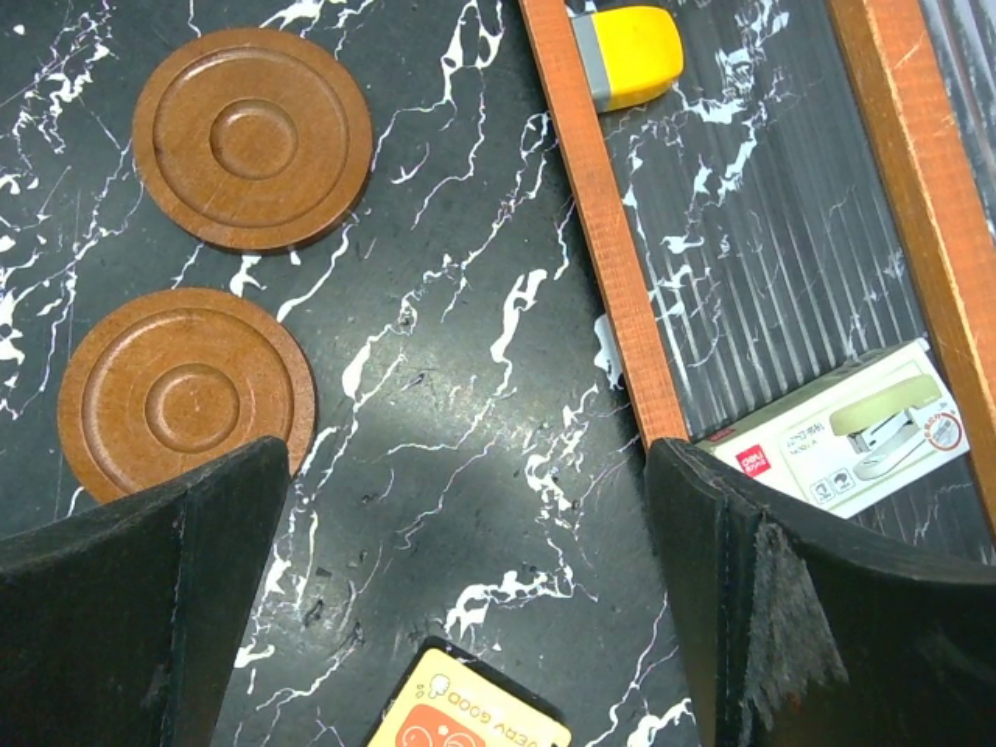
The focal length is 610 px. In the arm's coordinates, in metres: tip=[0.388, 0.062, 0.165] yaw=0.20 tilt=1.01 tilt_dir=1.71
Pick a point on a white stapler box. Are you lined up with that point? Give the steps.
White stapler box: at (852, 436)
Going straight down, the gripper lands at: (444, 454)
Error right in the picture ~ 0.182 m
Error up in the picture ~ 0.007 m
Picture right, in the arm's axes = (cos(yaw), sin(yaw)) = (cos(0.20), sin(0.20)) = (0.980, 0.199)
Picture up, in the arm's axes = (-sin(yaw), cos(yaw)) = (-0.199, 0.980)
Move = error right * picture right + error up * picture up = 0.182 * (0.980, 0.199) + 0.007 * (-0.199, 0.980) = (0.177, 0.043) m
Goal = tip + move = (0.388, 0.062) + (0.177, 0.043) = (0.565, 0.105) m
Length of the move = sqrt(0.177**2 + 0.043**2) = 0.182 m
Lined up (within 0.02 m)? 0.182 >= 0.02, so no
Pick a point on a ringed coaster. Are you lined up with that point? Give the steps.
Ringed coaster: at (254, 133)
Going straight down, the gripper lands at: (444, 454)
Error right in the picture ~ -0.093 m
Error up in the picture ~ 0.151 m
Picture right, in the arm's axes = (cos(yaw), sin(yaw)) = (cos(0.20), sin(0.20)) = (0.980, 0.199)
Picture up, in the arm's axes = (-sin(yaw), cos(yaw)) = (-0.199, 0.980)
Move = error right * picture right + error up * picture up = -0.093 * (0.980, 0.199) + 0.151 * (-0.199, 0.980) = (-0.121, 0.129) m
Goal = tip + move = (0.388, 0.062) + (-0.121, 0.129) = (0.267, 0.191) m
Length of the move = sqrt((-0.121)**2 + 0.129**2) = 0.177 m
Lined up (within 0.02 m)? 0.177 >= 0.02, so no
